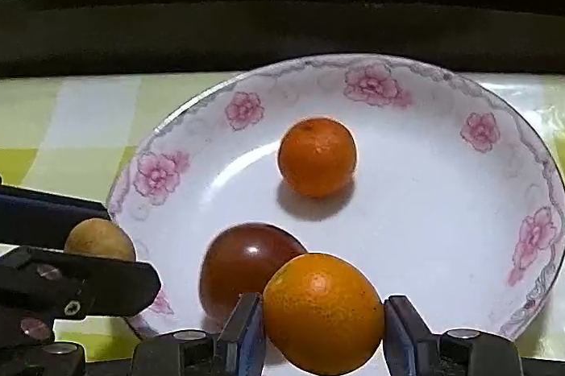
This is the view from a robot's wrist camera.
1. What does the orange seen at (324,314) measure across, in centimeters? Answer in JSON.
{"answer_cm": 3.1}
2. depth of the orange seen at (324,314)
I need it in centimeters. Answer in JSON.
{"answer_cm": 13.8}
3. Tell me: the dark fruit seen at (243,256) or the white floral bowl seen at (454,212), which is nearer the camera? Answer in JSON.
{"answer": "dark fruit"}
